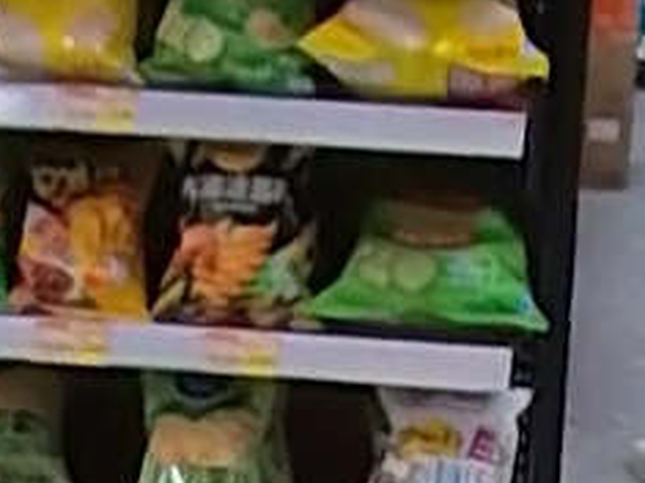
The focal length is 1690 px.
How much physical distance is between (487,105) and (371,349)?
0.839 feet

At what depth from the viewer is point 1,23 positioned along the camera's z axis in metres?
1.616

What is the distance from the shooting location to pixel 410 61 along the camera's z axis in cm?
154.1

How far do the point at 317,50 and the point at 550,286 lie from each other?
362 millimetres

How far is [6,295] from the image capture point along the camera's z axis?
5.365ft

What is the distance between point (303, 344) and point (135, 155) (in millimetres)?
245

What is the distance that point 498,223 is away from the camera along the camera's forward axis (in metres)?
1.584

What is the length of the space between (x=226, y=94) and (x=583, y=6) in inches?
15.41

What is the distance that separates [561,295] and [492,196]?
170mm

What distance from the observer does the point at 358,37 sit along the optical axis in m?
1.530

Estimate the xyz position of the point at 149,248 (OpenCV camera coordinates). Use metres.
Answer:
(-0.169, 0.007, 1.663)

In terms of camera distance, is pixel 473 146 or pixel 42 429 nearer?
pixel 473 146

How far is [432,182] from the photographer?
1573 mm

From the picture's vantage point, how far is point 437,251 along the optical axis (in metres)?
1.590

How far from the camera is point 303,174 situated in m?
1.554

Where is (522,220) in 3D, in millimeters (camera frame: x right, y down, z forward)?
(196, -20, 1644)

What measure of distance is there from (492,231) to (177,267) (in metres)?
0.313

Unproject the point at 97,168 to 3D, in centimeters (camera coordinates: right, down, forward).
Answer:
(-21.9, -7.0, 166.3)

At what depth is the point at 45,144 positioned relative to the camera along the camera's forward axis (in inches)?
66.14

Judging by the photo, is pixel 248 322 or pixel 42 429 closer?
pixel 248 322
